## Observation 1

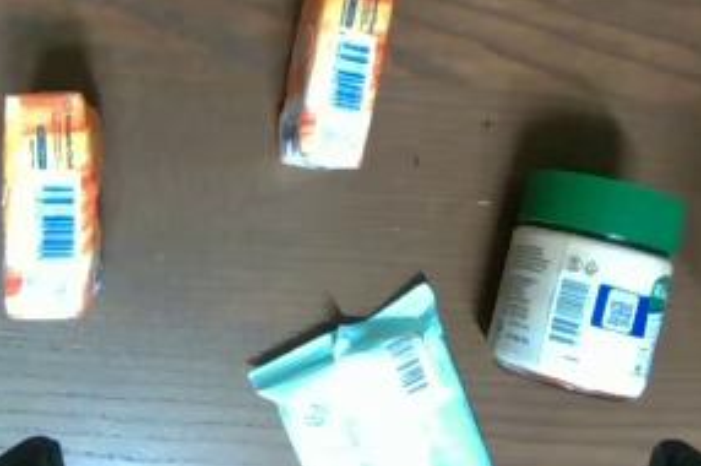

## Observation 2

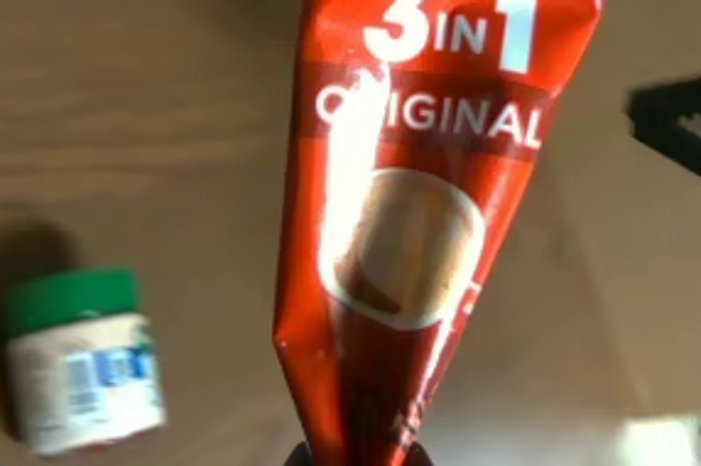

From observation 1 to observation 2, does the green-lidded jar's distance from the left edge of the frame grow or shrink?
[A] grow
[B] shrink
B
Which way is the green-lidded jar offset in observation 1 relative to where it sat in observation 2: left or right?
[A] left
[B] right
B
